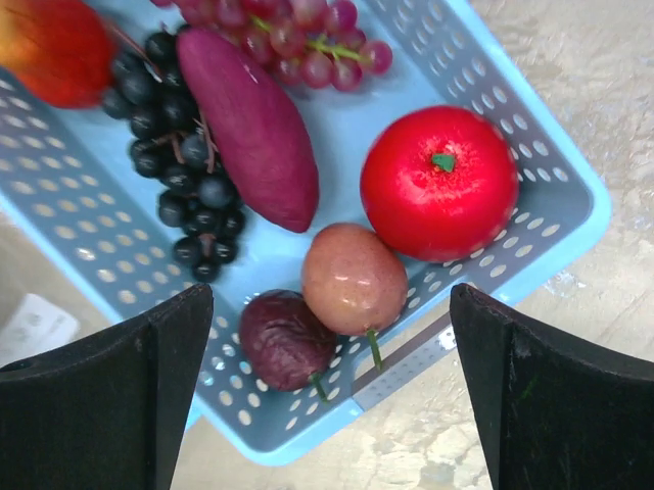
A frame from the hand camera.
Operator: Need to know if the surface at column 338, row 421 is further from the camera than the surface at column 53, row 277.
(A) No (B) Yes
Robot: A
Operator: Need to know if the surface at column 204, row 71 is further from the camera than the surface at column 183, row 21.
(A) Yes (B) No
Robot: B
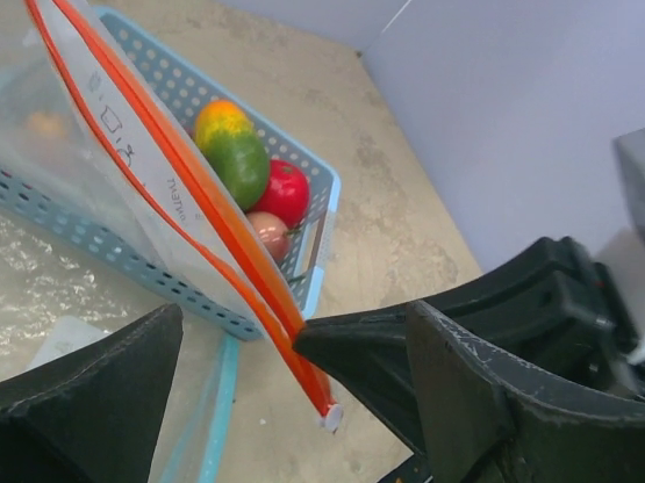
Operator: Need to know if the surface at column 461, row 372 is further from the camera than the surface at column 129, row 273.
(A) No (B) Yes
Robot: A
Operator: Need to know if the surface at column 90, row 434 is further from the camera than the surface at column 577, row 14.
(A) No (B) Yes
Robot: A
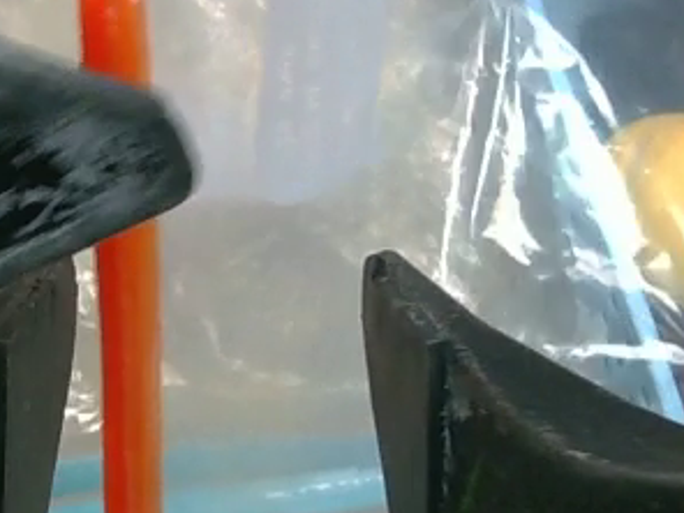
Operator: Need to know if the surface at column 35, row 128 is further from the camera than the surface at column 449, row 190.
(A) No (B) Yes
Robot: A
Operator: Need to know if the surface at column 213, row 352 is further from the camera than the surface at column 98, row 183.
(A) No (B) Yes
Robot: B
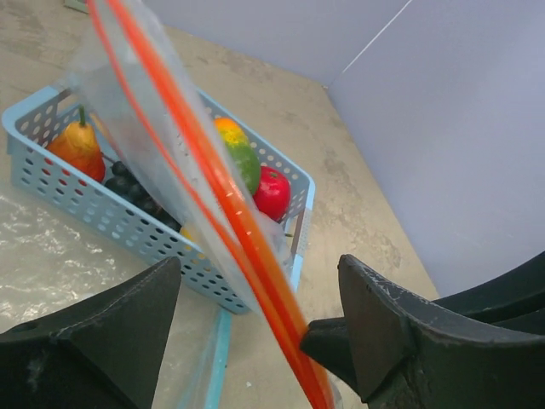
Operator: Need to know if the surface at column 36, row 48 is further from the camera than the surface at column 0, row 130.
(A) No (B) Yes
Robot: B
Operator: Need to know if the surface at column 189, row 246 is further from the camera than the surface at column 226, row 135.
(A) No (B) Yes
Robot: A
